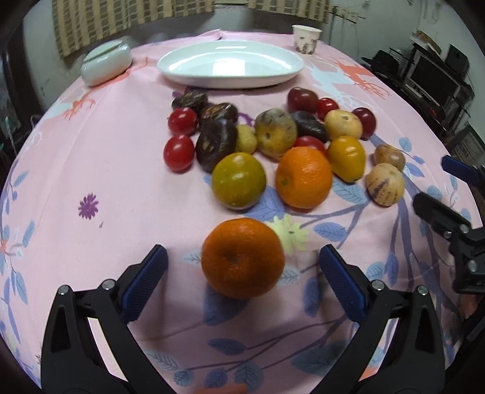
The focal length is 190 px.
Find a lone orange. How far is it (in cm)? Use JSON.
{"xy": [242, 258], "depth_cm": 8.5}
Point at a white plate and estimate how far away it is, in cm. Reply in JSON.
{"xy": [230, 65], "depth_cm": 28.3}
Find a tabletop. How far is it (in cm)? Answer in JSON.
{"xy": [106, 182], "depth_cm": 14.5}
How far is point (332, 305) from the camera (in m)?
0.10
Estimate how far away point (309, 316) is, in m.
0.10
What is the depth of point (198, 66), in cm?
28.0
